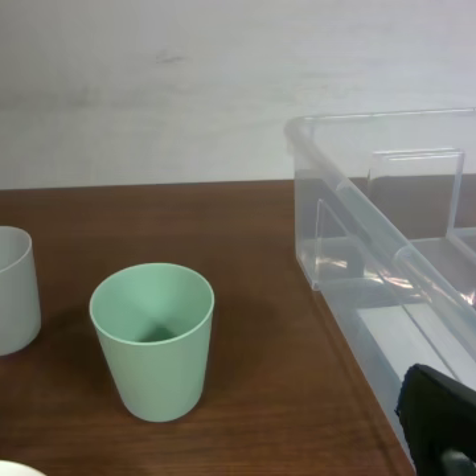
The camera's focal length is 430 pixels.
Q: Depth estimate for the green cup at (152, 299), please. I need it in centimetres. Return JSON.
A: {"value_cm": 30.5}
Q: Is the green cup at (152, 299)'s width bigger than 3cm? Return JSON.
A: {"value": true}
